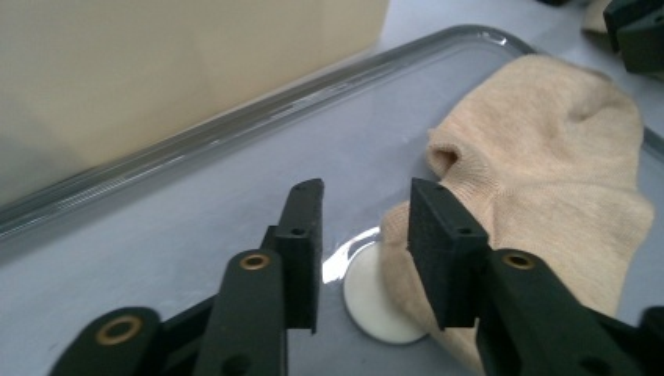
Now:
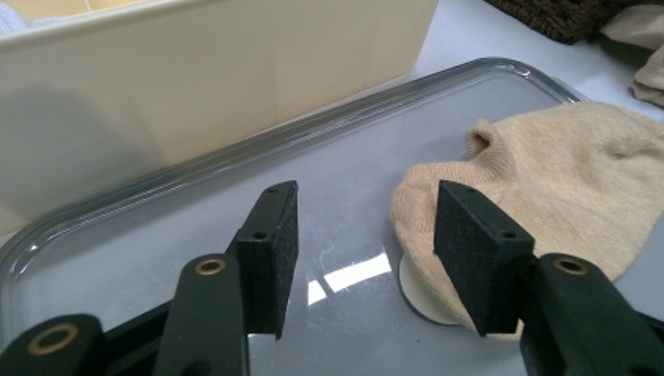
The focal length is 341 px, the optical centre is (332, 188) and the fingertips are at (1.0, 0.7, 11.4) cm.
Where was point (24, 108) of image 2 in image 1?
out of view
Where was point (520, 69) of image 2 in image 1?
[496, 37]
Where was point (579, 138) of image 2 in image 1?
[541, 111]
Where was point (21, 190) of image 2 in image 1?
out of view
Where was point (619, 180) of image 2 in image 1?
[589, 145]
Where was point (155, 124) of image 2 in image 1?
[58, 123]
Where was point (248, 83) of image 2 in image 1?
[170, 70]
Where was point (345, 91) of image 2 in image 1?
[298, 71]
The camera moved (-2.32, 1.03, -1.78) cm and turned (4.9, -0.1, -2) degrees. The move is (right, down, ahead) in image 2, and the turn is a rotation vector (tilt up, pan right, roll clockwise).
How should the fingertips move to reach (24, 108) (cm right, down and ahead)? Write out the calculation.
Match in image 1: out of view, so can't triangulate
Depth ≈ 10.6 cm
Right of the camera = (x - centre x) * depth / focal length = (24 - 332) * 10.6 / 341 = -9.6 cm
Down from the camera = (y - centre y) * depth / focal length = (108 - 188) * 10.6 / 341 = -2.5 cm
From the fingertips = (right, down, depth) - fingertips = (-9.6, -2.5, 10.6) - (1.0, 0.7, 11.4) = (-10.6, -3.2, -0.8) cm
Between the fingers? no
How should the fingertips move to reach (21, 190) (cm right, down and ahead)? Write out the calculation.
Match in image 1: out of view, so can't triangulate
Depth ≈ 12.5 cm
Right of the camera = (x - centre x) * depth / focal length = (21 - 332) * 12.5 / 341 = -11.4 cm
Down from the camera = (y - centre y) * depth / focal length = (190 - 188) * 12.5 / 341 = 0.1 cm
From the fingertips = (right, down, depth) - fingertips = (-11.4, 0.1, 12.5) - (1.0, 0.7, 11.4) = (-12.4, -0.6, 1.1) cm
Between the fingers? no
